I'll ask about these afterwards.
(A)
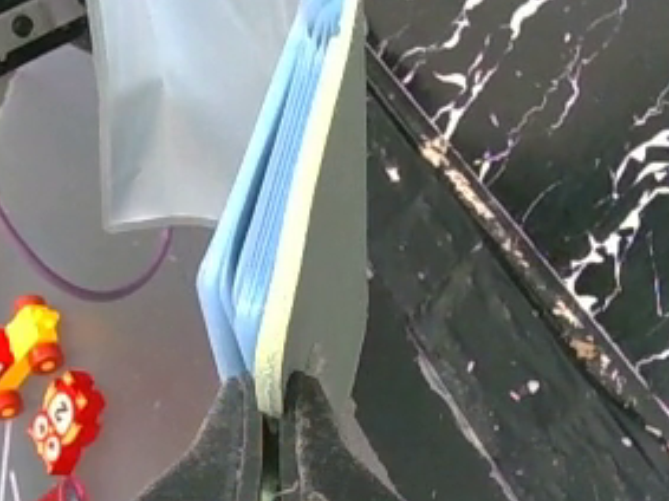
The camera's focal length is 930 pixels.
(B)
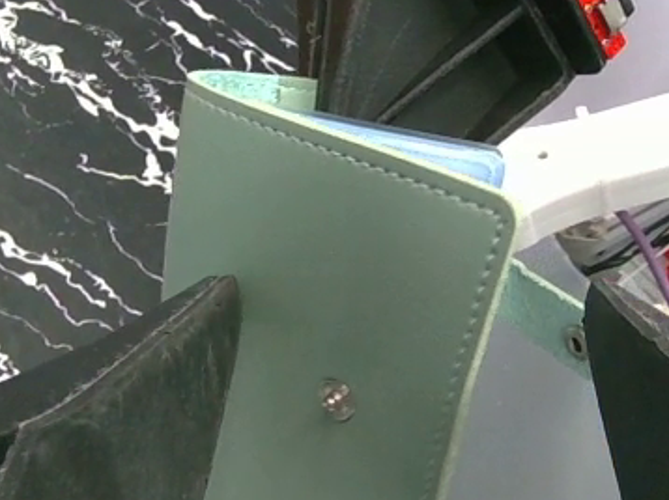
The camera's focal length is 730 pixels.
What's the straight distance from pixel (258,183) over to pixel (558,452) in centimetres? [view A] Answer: 33.3
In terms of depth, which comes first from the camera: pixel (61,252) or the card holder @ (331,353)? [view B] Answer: card holder @ (331,353)
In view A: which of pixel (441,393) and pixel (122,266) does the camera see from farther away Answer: pixel (122,266)
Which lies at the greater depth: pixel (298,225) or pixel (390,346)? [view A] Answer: pixel (390,346)
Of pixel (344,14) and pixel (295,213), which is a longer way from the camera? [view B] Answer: pixel (344,14)
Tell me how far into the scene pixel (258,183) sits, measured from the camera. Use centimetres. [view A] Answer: 14.9
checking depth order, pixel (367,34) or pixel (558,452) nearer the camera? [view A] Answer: pixel (558,452)
